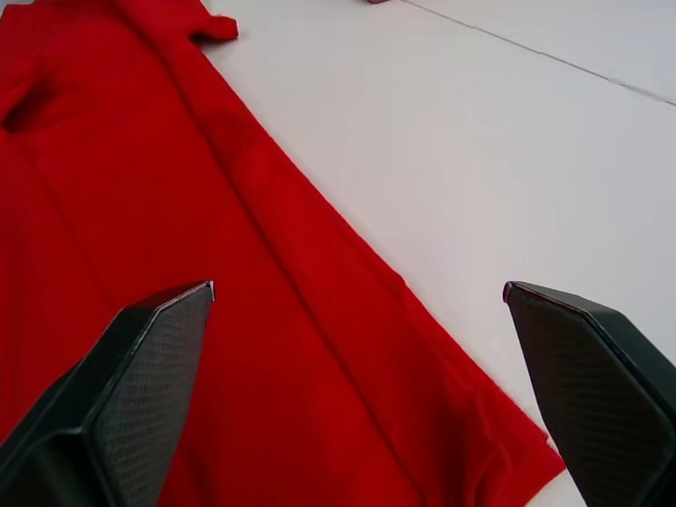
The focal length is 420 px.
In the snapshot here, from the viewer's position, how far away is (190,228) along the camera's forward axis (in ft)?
0.634

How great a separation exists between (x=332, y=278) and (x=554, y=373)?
99 millimetres

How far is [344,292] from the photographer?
0.536ft

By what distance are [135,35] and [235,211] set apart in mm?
191

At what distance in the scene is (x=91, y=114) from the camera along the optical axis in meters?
0.245

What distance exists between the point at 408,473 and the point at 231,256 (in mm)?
110

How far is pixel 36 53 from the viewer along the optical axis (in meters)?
0.273

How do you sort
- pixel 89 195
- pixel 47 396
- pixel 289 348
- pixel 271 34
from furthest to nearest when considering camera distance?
pixel 271 34 > pixel 89 195 > pixel 289 348 > pixel 47 396

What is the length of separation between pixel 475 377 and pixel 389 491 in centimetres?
4.4

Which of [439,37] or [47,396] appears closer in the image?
[47,396]

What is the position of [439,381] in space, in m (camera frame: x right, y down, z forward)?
(0.033, 0.042, 0.134)

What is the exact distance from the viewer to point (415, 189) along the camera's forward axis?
0.197 meters

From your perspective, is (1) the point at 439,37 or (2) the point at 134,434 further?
(1) the point at 439,37

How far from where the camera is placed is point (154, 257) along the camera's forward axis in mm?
186

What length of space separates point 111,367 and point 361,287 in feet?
0.364

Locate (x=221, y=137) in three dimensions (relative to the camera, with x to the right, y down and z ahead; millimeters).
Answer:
(-64, -62, 226)

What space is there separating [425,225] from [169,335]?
0.130 meters

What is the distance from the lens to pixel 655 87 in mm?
232

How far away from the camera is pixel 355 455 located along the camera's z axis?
0.123 meters

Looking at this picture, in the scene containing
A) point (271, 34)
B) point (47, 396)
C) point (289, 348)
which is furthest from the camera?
point (271, 34)

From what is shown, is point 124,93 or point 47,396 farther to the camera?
point 124,93

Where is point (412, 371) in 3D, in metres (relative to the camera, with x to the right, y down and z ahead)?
(0.025, 0.041, 0.139)

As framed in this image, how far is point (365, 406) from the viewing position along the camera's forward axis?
13.6 cm
